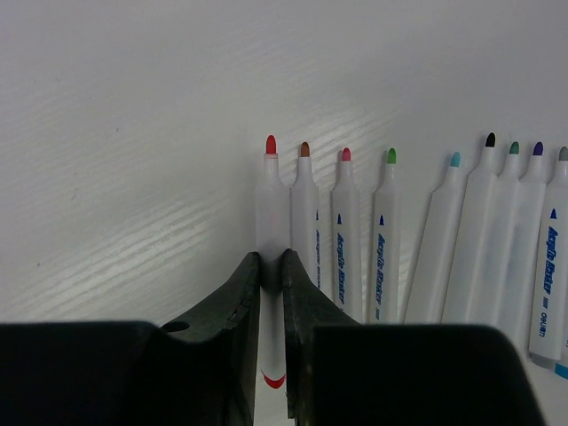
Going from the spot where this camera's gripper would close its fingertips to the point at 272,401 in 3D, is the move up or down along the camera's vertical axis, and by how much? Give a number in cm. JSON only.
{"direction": "down", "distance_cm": 7.3}

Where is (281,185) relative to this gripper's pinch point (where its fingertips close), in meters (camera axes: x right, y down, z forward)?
(0.003, -0.033, 0.010)

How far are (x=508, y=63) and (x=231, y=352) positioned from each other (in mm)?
191

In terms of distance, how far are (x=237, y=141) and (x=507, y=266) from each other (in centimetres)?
14.8

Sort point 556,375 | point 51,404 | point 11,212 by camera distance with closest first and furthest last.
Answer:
1. point 51,404
2. point 11,212
3. point 556,375

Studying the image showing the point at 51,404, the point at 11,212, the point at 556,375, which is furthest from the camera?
the point at 556,375

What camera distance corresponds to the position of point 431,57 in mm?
170

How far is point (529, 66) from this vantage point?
0.574 feet

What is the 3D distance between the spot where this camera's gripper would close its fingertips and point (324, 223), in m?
0.035

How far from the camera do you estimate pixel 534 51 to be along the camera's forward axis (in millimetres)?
175

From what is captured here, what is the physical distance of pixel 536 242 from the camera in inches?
7.00

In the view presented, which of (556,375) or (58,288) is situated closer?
(58,288)

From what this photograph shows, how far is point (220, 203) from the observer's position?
165 mm

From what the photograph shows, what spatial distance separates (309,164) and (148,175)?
0.075 meters

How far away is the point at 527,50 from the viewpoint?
6.87 inches

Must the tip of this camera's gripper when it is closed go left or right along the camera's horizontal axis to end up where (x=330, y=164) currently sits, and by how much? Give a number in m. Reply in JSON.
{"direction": "right", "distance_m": 0.027}

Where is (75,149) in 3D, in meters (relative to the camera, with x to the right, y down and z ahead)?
(-0.095, -0.030, 0.157)

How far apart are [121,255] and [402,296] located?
137 millimetres

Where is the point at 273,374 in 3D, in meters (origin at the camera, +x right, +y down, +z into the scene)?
(-0.006, 0.076, 0.168)

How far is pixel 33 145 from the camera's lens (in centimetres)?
15.5

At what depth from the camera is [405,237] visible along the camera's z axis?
174 millimetres

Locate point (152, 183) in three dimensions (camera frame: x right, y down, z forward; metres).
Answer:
(-0.061, -0.015, 0.161)

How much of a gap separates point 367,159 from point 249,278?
90mm

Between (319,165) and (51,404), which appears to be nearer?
(51,404)

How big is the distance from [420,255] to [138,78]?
157 mm

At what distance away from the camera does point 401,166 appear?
17.1 cm

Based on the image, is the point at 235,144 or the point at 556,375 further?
the point at 556,375
